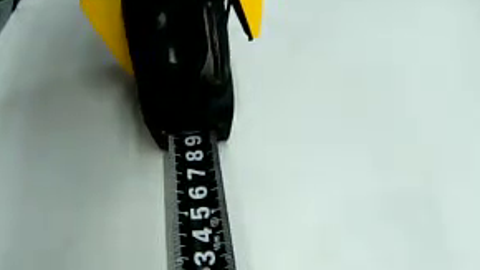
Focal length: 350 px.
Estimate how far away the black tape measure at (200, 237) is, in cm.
13.6
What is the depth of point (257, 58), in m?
0.22
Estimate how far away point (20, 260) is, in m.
0.15
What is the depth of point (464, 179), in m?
0.15
